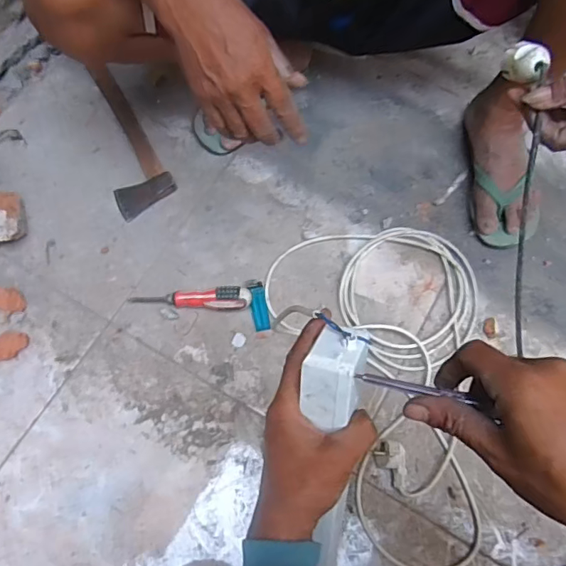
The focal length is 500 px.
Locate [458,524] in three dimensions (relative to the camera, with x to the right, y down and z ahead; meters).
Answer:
(0.225, 0.310, 0.635)

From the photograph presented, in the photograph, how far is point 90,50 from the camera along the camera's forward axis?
22.72 inches

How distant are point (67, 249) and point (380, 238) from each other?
1.611 feet

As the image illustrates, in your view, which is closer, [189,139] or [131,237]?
[131,237]

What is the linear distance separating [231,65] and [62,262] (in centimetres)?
44.7

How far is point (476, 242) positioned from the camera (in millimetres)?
788

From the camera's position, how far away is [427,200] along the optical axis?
819 mm

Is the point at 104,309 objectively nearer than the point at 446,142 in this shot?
Yes

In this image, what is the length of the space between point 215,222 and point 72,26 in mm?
332

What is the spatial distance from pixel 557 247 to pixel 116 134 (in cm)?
73.3

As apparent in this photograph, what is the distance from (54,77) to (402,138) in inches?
24.63

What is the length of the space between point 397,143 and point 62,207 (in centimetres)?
56.5

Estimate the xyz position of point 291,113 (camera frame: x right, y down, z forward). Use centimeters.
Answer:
(0.8, -16.9, 50.4)

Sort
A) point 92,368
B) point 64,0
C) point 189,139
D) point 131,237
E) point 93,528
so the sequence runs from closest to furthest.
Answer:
point 64,0 < point 93,528 < point 92,368 < point 131,237 < point 189,139

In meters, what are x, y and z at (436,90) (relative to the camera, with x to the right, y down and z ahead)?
(0.270, -0.340, 0.910)

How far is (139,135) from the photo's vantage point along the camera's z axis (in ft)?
2.787

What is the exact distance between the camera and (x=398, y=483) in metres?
0.639

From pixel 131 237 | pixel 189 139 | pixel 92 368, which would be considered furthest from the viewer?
pixel 189 139

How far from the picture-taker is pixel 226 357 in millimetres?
709

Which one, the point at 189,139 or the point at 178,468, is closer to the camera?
the point at 178,468

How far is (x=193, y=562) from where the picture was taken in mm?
604

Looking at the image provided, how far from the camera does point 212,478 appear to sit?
646mm

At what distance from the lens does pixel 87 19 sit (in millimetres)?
551
